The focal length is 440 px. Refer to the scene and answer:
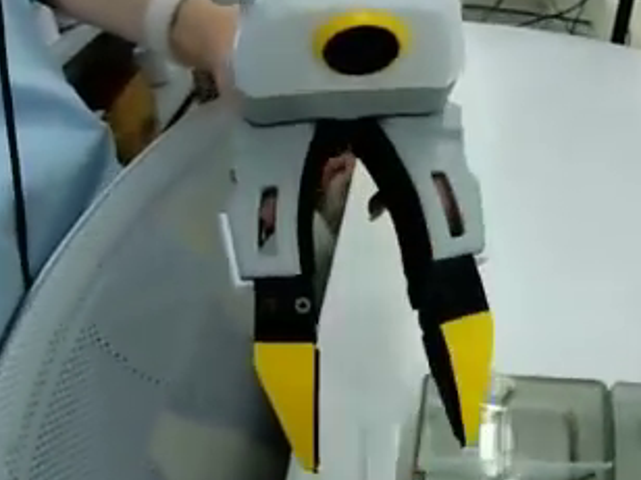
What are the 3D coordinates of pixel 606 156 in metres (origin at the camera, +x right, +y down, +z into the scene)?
(0.307, -0.103, 0.405)

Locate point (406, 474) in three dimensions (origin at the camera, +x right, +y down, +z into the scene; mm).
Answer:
(53, 147, 246)

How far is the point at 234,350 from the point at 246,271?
16.7 centimetres

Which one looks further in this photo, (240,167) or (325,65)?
(240,167)

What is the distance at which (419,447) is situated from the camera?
21.4 centimetres

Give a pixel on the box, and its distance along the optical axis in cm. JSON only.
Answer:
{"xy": [594, 478], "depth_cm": 19.7}

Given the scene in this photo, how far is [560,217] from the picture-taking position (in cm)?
36.0

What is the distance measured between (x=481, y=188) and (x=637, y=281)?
0.17 meters

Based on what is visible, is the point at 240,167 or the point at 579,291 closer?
the point at 240,167

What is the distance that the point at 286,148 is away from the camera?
160 millimetres

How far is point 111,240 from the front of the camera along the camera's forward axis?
0.783ft

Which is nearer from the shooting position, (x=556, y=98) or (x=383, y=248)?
(x=383, y=248)

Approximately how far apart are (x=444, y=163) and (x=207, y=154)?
0.18 meters

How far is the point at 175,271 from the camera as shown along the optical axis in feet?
0.91

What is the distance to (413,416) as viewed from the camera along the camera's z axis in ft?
0.89

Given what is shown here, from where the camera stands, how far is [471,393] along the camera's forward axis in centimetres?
14.3

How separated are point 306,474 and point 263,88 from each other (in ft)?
0.76

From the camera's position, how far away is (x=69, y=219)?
0.814 feet
